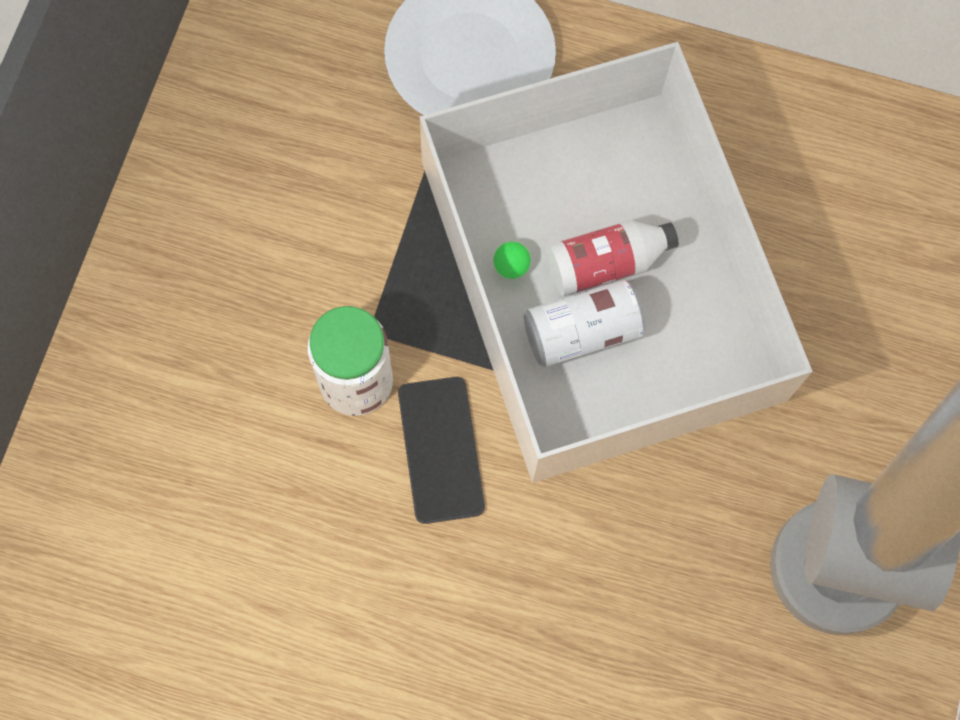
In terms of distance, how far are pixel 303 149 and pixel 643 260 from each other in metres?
0.42

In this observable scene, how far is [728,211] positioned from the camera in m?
1.59

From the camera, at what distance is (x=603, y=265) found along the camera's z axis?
5.215 feet

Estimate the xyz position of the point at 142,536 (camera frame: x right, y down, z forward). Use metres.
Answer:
(-0.363, 0.190, 1.553)

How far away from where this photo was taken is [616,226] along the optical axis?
160.7 centimetres

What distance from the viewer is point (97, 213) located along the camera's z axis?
1641 millimetres

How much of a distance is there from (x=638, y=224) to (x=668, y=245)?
0.04 m

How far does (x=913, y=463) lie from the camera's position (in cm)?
118.8

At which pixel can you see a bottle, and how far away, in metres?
[607, 254], 1.588 metres

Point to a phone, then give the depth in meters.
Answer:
[441,450], 1.577 meters

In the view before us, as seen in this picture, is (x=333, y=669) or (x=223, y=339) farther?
(x=223, y=339)

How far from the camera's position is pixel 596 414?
1597 mm

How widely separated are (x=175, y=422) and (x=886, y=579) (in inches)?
30.21

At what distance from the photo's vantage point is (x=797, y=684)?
4.986ft

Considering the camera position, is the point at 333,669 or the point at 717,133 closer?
the point at 333,669

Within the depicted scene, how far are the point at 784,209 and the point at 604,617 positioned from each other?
1.702 ft

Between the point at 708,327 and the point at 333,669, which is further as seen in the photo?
the point at 708,327

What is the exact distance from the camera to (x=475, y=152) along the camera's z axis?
5.526ft

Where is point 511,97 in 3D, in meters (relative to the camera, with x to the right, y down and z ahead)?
(0.035, -0.289, 1.586)
